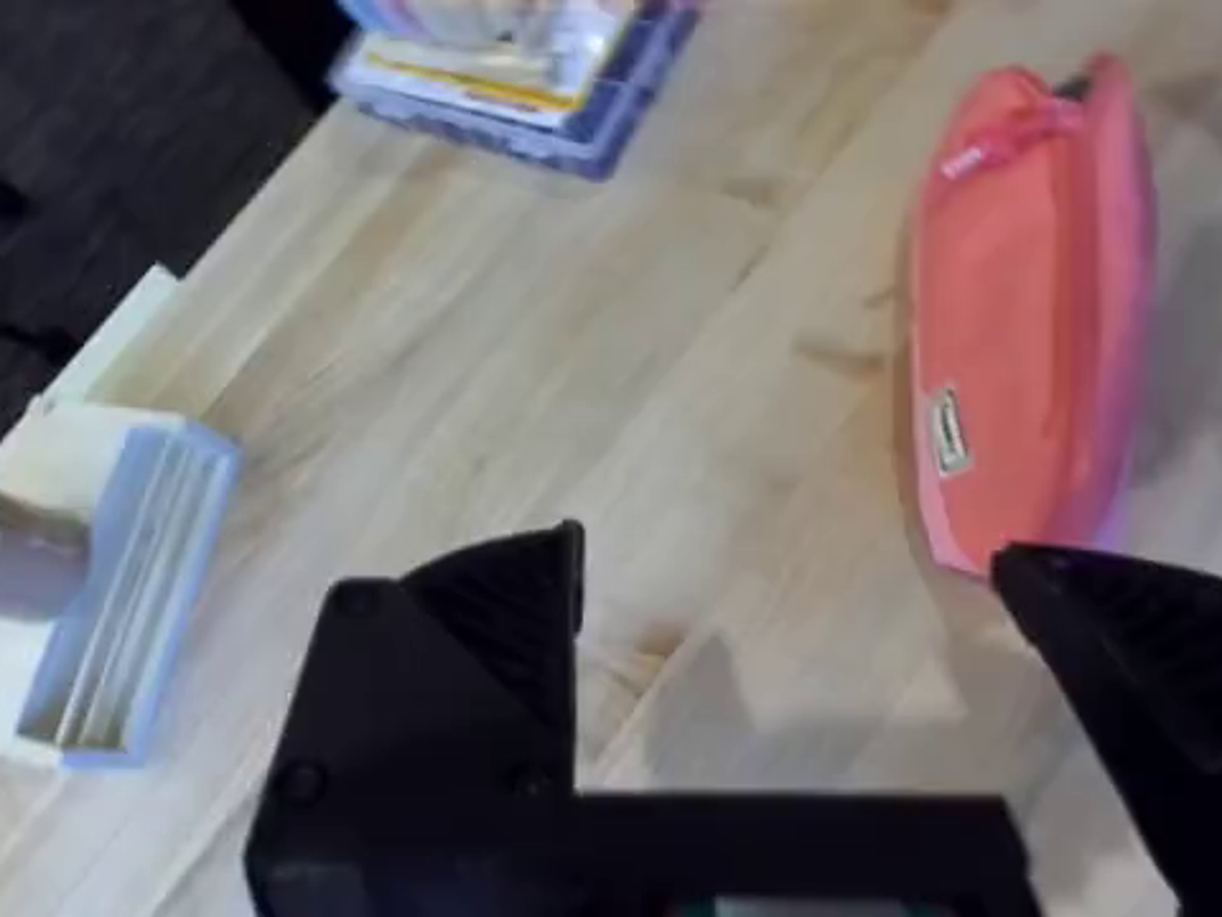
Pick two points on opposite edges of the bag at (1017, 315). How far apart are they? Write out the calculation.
Physical span ≈ 9.6 cm
Edges: (915, 315), (1141, 315)
Apparent span = 1141 - 915 = 226 px
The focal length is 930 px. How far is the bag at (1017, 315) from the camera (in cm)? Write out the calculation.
Distance from the camera = focal length · physical span / apparent span = 930 · 9.6 / 226 = 39.5 cm
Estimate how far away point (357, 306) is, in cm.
54.3
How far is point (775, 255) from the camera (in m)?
0.48
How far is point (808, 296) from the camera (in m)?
0.47
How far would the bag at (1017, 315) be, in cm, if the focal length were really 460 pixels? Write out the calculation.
Distance from the camera = focal length · physical span / apparent span = 460 · 9.6 / 226 = 19.5 cm
